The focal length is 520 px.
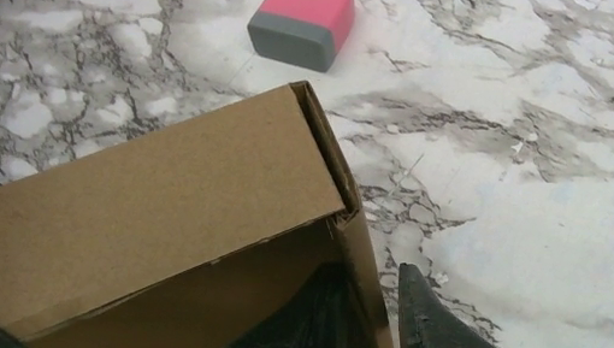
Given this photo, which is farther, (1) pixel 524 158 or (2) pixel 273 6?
(2) pixel 273 6

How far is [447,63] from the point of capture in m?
0.268

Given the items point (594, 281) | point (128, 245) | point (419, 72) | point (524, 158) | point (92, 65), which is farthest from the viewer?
point (92, 65)

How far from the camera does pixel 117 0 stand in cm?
33.4

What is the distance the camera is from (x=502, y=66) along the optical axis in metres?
0.261

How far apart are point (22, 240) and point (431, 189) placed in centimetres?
17.0

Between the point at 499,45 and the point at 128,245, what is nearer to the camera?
the point at 128,245

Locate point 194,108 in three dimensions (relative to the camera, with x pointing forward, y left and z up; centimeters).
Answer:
(27.9, 5.5, 3.2)

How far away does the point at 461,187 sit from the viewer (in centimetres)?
22.9

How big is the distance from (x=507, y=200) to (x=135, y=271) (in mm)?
175

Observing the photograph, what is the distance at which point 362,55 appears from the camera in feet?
0.918

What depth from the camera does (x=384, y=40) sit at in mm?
283

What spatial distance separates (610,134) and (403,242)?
4.45 inches

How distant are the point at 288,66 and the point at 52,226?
0.662 ft

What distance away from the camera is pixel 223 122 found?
10.1 centimetres

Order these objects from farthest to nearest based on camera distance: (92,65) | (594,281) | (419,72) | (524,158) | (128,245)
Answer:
1. (92,65)
2. (419,72)
3. (524,158)
4. (594,281)
5. (128,245)

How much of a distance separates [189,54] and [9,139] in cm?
9.8

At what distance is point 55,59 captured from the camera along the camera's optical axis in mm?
315

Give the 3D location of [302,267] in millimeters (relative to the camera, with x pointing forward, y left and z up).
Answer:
(140, 1, -25)

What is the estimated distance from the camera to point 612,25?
26.3 cm

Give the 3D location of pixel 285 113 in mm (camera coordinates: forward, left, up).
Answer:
(100, 3, 11)

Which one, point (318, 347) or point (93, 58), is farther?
point (93, 58)

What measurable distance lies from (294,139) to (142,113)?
0.204 metres
